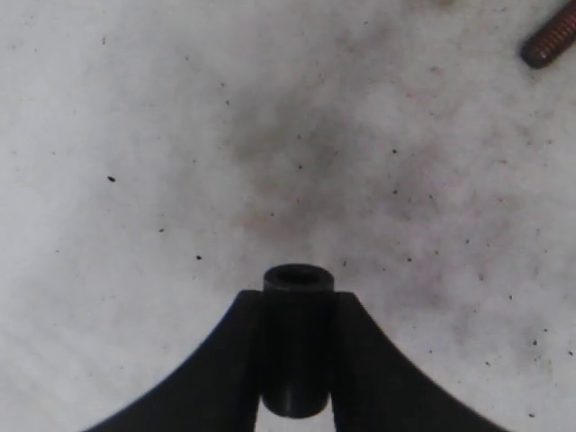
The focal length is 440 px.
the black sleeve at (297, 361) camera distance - 0.102m
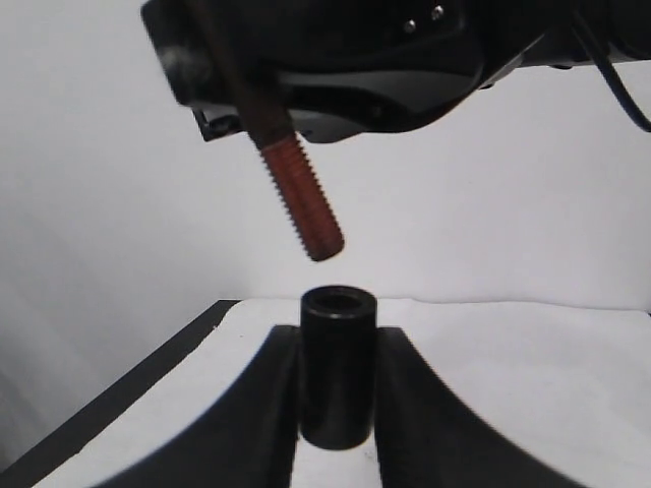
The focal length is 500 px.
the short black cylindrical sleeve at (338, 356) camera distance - 0.106m
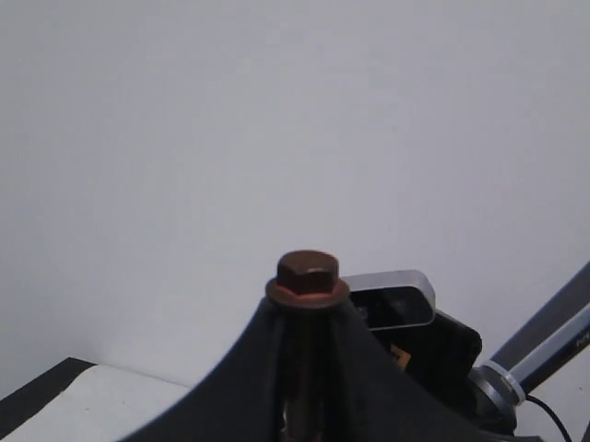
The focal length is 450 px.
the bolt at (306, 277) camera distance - 0.101m
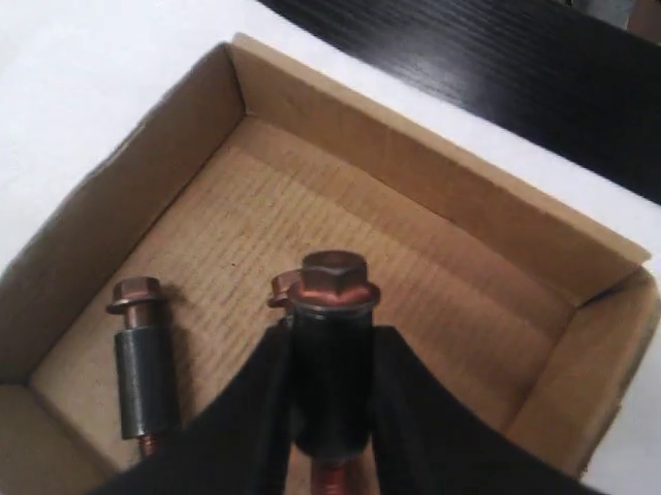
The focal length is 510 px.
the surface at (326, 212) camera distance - 0.199m
